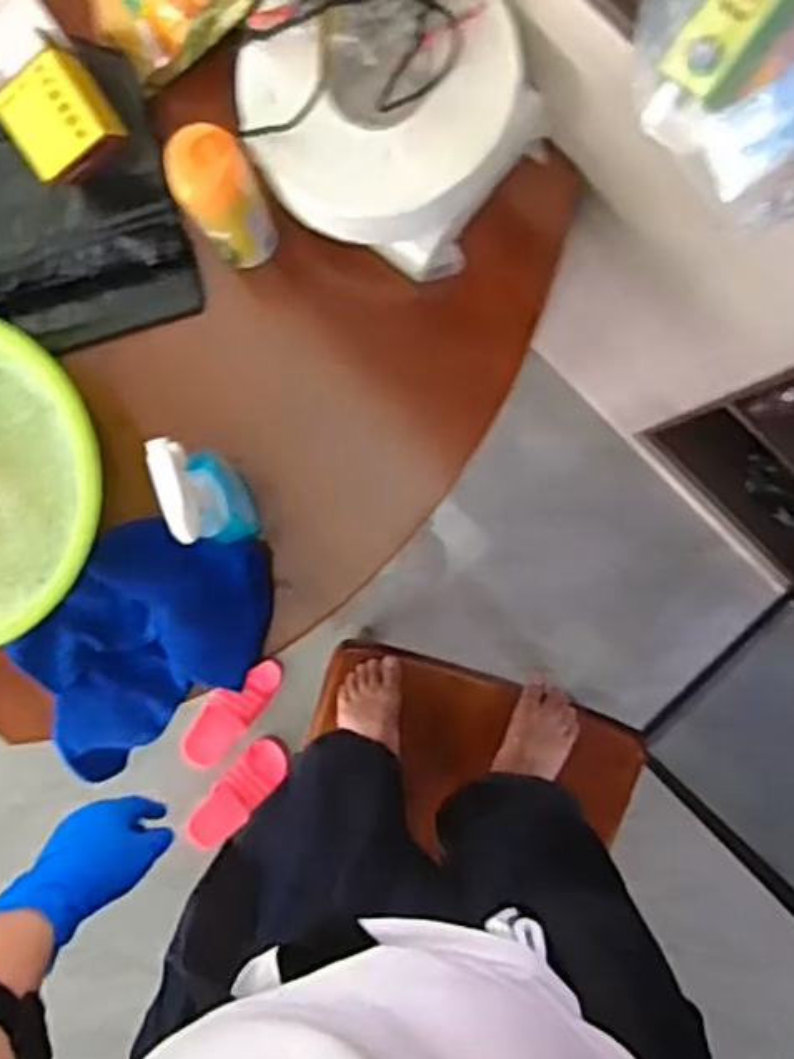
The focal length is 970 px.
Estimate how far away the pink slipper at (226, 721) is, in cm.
168.5
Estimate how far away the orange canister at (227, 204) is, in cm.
85.9
